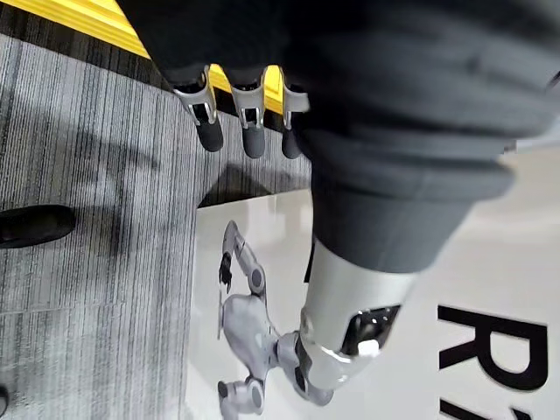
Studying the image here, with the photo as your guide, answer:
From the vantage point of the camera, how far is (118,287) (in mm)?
518

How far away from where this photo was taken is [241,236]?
440 mm

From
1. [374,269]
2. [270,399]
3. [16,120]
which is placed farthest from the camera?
[16,120]

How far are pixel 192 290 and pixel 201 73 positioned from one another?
57.8cm

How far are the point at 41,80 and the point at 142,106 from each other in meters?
0.165

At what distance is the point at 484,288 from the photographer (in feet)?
0.593

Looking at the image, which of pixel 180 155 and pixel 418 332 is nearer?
pixel 418 332

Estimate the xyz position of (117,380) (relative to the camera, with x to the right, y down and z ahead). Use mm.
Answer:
(-332, 317, 510)

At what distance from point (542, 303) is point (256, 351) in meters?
0.310

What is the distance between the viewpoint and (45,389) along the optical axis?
0.447m

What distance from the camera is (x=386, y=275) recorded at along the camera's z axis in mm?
63

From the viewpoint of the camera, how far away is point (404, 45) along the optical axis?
3.9 centimetres

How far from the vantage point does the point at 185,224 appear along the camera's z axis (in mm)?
602

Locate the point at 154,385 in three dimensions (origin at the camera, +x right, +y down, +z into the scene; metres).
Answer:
(-0.278, 0.350, 0.546)

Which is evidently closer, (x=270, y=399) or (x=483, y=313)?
(x=483, y=313)

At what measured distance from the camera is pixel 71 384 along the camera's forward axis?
46.9 cm

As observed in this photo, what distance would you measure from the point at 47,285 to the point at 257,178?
492 millimetres

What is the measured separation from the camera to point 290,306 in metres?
0.324

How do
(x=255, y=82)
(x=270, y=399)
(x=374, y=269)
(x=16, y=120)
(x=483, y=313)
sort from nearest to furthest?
(x=374, y=269)
(x=255, y=82)
(x=483, y=313)
(x=270, y=399)
(x=16, y=120)

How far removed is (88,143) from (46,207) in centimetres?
14.0

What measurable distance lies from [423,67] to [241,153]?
0.704m

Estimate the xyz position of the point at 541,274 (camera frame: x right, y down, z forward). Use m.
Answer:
(0.154, 0.035, 0.159)

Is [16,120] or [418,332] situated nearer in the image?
[418,332]
